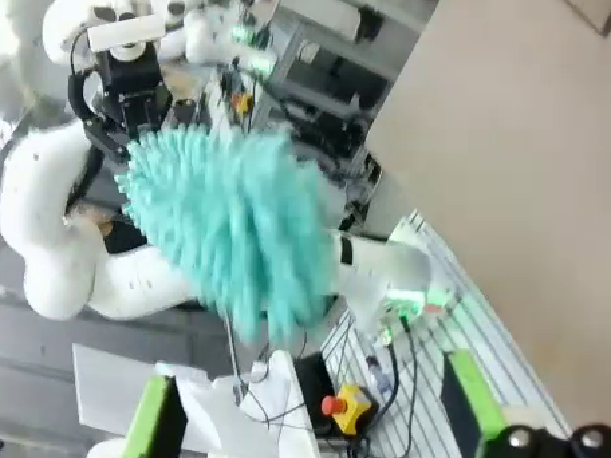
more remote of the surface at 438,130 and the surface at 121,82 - The surface at 438,130.
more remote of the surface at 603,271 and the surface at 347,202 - The surface at 347,202.
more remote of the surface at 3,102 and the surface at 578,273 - The surface at 3,102.
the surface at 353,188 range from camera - 101.3 inches.
